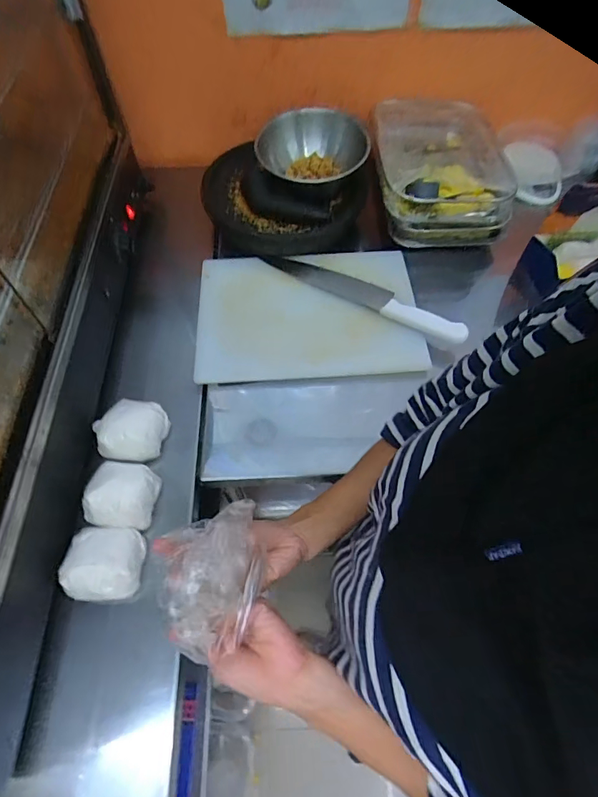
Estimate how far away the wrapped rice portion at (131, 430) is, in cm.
57.7
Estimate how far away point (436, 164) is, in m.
0.70
